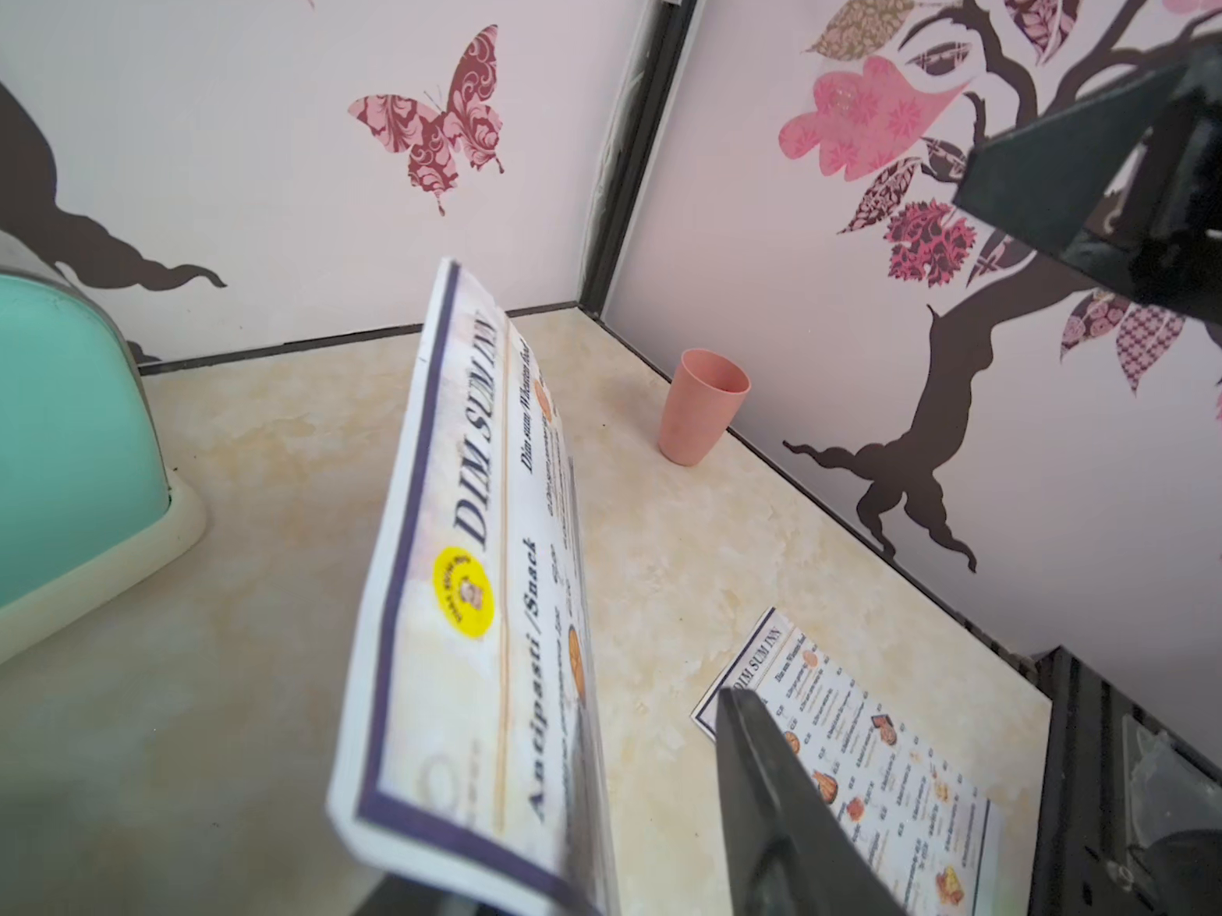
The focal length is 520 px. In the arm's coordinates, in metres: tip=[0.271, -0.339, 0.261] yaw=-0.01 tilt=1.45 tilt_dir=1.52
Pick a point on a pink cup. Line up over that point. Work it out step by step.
Pink cup: at (708, 401)
Where the gripper would land: below the image
Gap right in the image ≈ 0.138 m
Gap up in the image ≈ 0.392 m
Image right, in the arm's axes = (cos(yaw), sin(yaw)) = (cos(-0.01), sin(-0.01)) = (1.000, -0.010)
Image up, in the arm's axes = (-sin(yaw), cos(yaw)) = (0.010, 1.000)
Move = gap right * image right + gap up * image up = 0.138 * (1.000, -0.010) + 0.392 * (0.010, 1.000) = (0.142, 0.391) m
Target = tip + move = (0.271, -0.339) + (0.142, 0.391) = (0.413, 0.052) m
Distance to move = sqrt(0.142^2 + 0.391^2) = 0.416 m
Already lined up (within 0.02 m)? 0.416 >= 0.02, so no
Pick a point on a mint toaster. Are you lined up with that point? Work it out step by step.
Mint toaster: at (27, 504)
Where the gripper would land: below the image
Gap right in the image ≈ -0.242 m
Gap up in the image ≈ 0.136 m
Image right, in the arm's axes = (cos(yaw), sin(yaw)) = (cos(-0.01), sin(-0.01)) = (1.000, -0.010)
Image up, in the arm's axes = (-sin(yaw), cos(yaw)) = (0.010, 1.000)
Move = gap right * image right + gap up * image up = -0.242 * (1.000, -0.010) + 0.136 * (0.010, 1.000) = (-0.241, 0.138) m
Target = tip + move = (0.271, -0.339) + (-0.241, 0.138) = (0.030, -0.201) m
Distance to move = sqrt((-0.241)^2 + 0.138^2) = 0.278 m
Lined up (within 0.02 m)? 0.278 >= 0.02, so no
